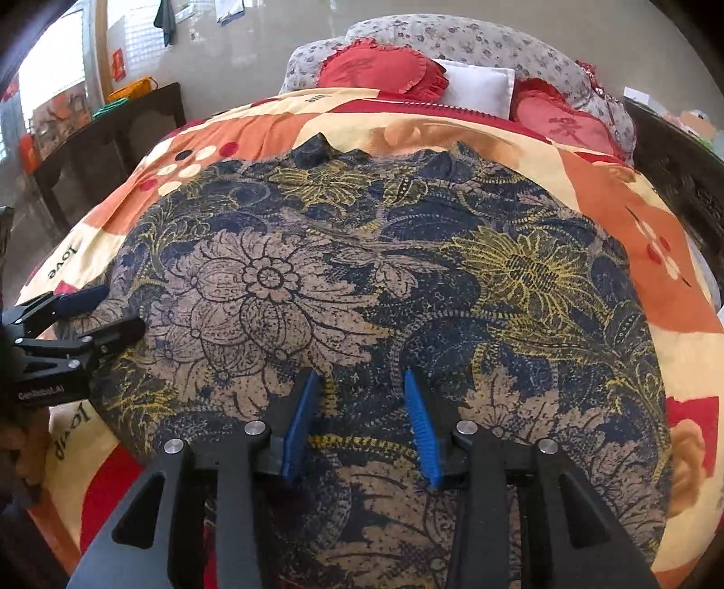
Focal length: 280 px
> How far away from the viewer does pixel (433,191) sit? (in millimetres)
I'd say 196 mm.
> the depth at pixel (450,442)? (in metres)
Looks like 0.073 m.
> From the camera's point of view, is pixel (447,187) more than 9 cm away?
yes
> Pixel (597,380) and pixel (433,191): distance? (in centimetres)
Estimated: 17.0 cm.
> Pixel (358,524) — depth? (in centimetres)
Close to 7.9 cm.
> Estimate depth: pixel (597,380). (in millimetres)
98 mm from the camera.
